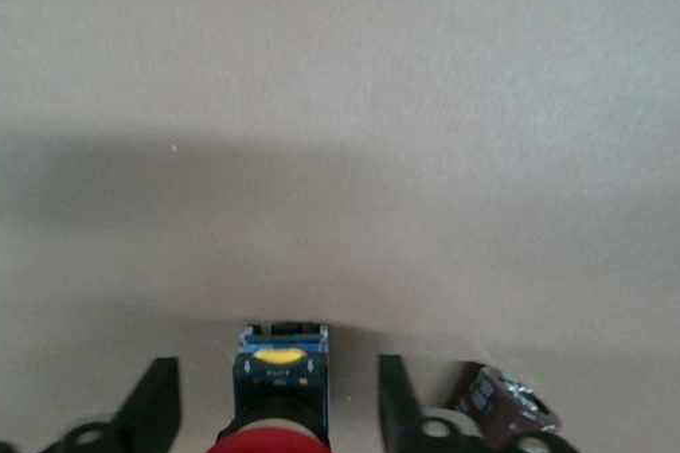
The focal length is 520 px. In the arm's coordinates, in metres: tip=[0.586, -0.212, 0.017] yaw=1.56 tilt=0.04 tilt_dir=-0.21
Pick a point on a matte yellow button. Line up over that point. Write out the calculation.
Matte yellow button: at (276, 356)
Where the gripper would land: (279, 381)
Offset right in the picture ≈ 0.001 m
Offset up in the picture ≈ 0.013 m
Picture right, in the arm's axes = (cos(yaw), sin(yaw)) = (cos(1.56), sin(1.56)) = (0.011, 1.000)
Picture up, in the arm's axes = (-sin(yaw), cos(yaw)) = (-1.000, 0.011)
Move = offset right × picture right + offset up × picture up = 0.001 × (0.011, 1.000) + 0.013 × (-1.000, 0.011) = (-0.013, 0.001) m
Goal = tip + move = (0.586, -0.212) + (-0.013, 0.001) = (0.573, -0.211) m
Length of the move = √((-0.013)² + 0.001²) = 0.013 m
Lined up to begin with (within 0.02 m)? 0.013 < 0.02, so yes
